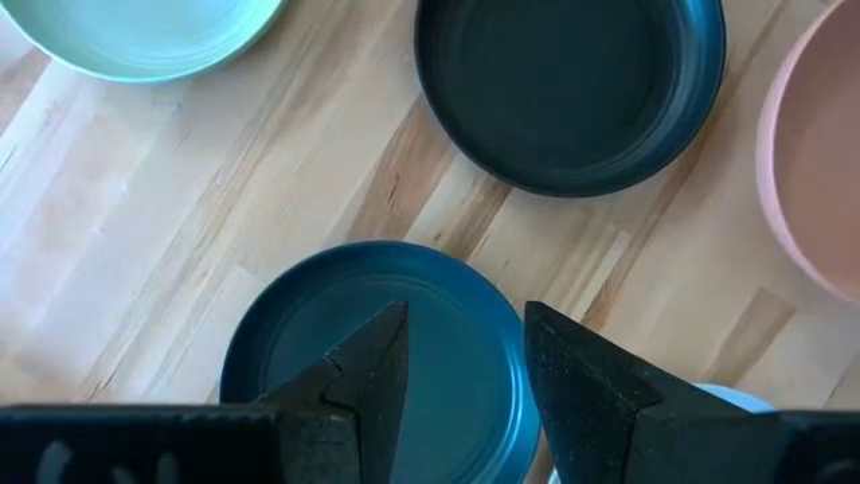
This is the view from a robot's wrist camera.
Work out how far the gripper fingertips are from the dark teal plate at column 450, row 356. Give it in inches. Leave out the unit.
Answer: 7.3
